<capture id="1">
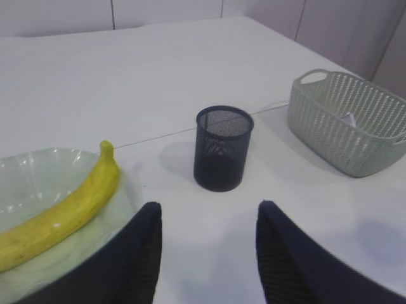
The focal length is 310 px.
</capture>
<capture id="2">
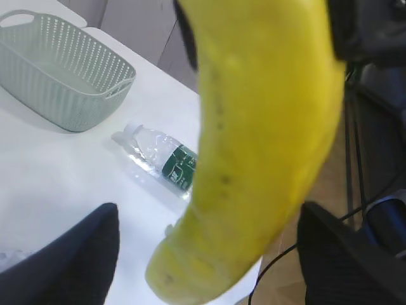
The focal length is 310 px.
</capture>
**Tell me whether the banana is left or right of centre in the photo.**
right

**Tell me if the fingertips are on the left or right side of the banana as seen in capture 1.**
right

